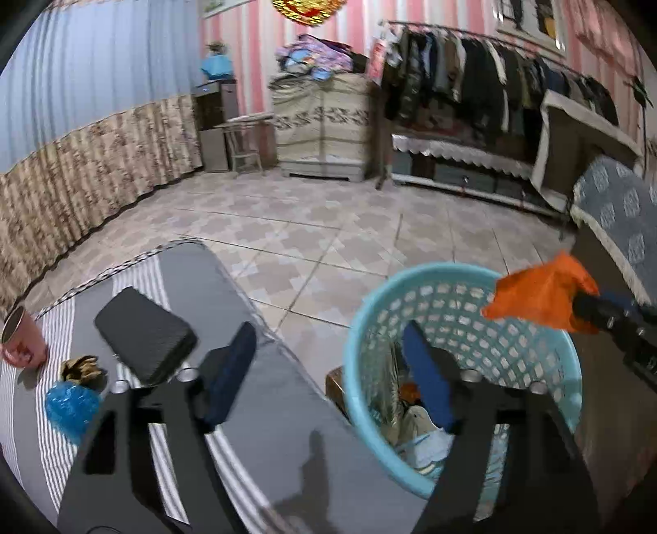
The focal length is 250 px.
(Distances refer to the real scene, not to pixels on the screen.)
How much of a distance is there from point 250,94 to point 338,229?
1992 millimetres

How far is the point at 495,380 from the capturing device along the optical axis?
27.2 cm

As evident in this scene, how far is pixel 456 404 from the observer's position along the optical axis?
6.0 centimetres

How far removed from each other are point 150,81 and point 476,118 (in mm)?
2894

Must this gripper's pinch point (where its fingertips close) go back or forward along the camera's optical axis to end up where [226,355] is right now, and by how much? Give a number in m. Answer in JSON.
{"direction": "back", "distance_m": 0.048}

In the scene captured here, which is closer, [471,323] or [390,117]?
[471,323]

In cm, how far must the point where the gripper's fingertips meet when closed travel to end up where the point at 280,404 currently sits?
9.6

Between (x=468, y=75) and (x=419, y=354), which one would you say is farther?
(x=468, y=75)

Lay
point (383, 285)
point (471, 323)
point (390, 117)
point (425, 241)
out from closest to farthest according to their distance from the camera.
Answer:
point (383, 285), point (471, 323), point (425, 241), point (390, 117)

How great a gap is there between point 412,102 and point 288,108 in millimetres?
953

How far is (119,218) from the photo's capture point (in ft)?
5.724

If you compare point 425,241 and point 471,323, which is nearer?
point 471,323

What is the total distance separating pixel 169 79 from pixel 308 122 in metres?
1.719

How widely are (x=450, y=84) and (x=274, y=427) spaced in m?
1.819

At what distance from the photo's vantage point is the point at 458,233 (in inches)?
51.62

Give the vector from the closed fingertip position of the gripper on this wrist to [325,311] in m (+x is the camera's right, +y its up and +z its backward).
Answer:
(-0.010, -0.145, -0.767)

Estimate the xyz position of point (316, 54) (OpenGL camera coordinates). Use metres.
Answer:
(-0.088, 1.568, -1.452)

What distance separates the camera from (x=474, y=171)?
1.613 metres

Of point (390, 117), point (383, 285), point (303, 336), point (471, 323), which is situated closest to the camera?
point (383, 285)

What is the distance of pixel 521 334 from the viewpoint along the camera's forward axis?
0.237 meters

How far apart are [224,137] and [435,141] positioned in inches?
79.32

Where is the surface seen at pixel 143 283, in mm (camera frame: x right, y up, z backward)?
(-260, -31, -287)

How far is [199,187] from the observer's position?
83.05 inches

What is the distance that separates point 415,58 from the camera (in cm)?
120.2

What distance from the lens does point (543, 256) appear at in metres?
1.114

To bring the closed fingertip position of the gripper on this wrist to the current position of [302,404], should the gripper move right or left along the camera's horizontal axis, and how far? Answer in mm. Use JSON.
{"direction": "left", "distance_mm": 20}

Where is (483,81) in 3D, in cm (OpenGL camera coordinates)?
(100.9, 116.9, -109.7)
